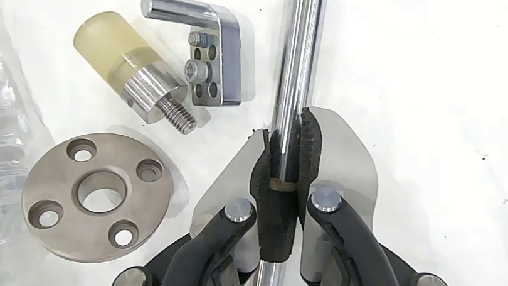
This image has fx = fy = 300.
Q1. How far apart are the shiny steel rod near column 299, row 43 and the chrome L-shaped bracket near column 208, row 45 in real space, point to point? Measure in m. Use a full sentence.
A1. As the crow flies, the shiny steel rod to the chrome L-shaped bracket is 0.040 m.

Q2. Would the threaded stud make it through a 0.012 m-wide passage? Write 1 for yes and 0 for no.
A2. 0

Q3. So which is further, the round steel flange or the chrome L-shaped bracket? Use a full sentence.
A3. Of the round steel flange and the chrome L-shaped bracket, the one sitting further away is the round steel flange.

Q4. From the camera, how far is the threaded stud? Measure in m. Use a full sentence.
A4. The threaded stud is at a depth of 0.127 m.

